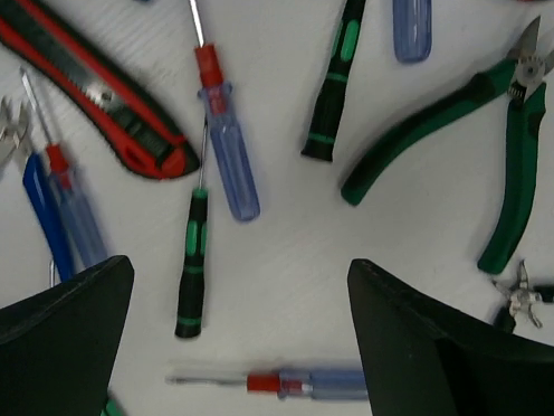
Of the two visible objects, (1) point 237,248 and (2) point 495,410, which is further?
(1) point 237,248

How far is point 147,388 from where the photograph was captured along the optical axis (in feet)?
0.991

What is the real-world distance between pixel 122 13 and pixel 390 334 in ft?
0.730

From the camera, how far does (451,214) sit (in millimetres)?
290

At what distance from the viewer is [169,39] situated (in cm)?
24.4

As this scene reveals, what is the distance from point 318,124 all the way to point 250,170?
1.87 inches

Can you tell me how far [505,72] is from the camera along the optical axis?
0.839ft

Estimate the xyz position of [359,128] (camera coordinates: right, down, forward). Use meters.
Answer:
(0.050, -0.048, 0.269)

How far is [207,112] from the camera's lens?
0.248 meters

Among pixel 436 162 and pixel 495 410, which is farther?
pixel 436 162

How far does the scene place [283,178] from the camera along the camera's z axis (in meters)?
0.272

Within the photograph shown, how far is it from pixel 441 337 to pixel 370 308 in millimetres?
41

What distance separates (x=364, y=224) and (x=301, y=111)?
8.3 centimetres

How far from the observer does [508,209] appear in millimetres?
286

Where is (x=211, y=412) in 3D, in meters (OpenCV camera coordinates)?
(-0.048, 0.149, 0.312)

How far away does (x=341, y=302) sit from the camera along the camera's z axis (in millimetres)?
300

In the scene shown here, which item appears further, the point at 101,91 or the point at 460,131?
the point at 460,131

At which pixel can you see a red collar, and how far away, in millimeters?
[264,383], 295 millimeters
